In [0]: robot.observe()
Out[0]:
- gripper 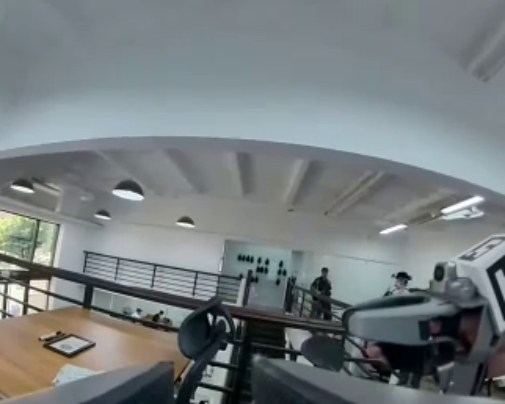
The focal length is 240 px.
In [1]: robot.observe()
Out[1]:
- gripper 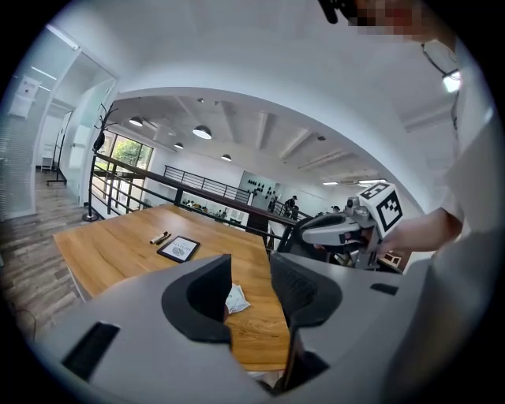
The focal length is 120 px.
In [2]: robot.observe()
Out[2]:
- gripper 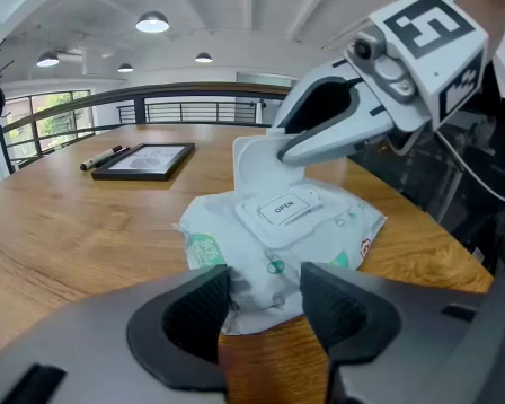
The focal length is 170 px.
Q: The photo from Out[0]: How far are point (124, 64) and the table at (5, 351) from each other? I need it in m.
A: 2.49
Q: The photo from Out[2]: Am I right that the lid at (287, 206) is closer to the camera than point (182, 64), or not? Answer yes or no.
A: Yes.
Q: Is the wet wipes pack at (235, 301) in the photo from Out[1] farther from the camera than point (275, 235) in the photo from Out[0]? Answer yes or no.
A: No.
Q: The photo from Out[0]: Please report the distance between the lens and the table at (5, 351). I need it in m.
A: 0.49
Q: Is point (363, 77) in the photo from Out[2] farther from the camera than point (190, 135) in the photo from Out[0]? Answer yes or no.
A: No.
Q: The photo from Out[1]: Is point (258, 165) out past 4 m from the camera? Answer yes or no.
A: Yes.
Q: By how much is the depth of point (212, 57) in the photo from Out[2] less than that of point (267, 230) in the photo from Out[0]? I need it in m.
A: 2.81
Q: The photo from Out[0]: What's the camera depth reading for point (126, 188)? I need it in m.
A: 3.46
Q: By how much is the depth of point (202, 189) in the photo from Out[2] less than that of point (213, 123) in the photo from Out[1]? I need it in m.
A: 4.70
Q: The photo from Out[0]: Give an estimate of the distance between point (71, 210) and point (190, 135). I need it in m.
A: 5.75
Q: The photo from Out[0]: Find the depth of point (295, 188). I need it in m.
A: 6.41
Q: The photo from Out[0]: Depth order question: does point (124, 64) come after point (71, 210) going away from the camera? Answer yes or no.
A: No.
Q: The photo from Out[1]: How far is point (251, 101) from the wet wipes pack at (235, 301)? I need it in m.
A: 1.71
